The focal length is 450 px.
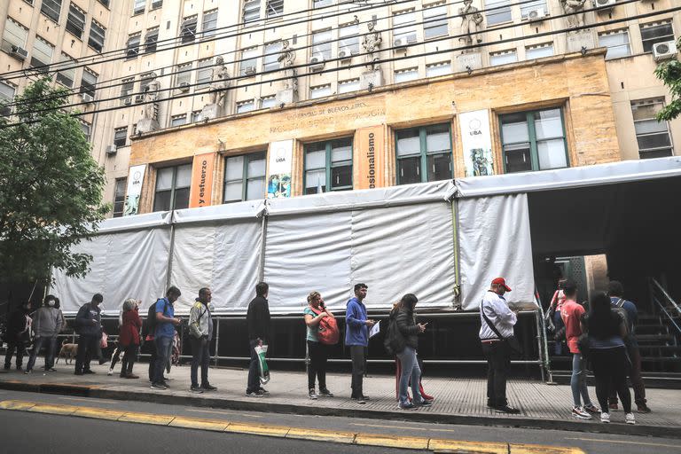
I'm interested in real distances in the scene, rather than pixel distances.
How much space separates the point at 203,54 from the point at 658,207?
24.9 m

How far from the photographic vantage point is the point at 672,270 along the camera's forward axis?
551 inches

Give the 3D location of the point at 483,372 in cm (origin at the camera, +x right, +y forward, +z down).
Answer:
(376, 1177, 383)

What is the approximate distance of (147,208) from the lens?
72.8 ft

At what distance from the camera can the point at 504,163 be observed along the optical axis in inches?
682

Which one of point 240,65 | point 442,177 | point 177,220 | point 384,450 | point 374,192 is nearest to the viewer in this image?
point 384,450

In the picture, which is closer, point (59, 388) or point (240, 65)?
point (59, 388)

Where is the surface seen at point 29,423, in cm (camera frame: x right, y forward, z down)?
(-417, 602, 264)

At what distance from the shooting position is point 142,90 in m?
29.0

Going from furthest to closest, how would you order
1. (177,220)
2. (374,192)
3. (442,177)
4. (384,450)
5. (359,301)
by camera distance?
(442,177) > (177,220) > (374,192) > (359,301) > (384,450)

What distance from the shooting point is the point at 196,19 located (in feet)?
92.7

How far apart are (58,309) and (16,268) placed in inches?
64.1

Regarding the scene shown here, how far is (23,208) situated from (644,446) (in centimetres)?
1373

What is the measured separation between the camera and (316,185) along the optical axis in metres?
19.4

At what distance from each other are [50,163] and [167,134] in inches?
434

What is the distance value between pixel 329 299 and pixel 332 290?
0.23 meters

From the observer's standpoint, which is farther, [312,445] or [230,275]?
[230,275]

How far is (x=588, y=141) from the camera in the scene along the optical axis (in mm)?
16109

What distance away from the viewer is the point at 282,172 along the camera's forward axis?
19.6m

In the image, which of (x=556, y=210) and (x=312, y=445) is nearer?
(x=312, y=445)

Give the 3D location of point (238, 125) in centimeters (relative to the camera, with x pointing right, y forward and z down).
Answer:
(-477, 2105, -477)

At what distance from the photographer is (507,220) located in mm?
10023

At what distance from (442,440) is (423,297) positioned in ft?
17.0
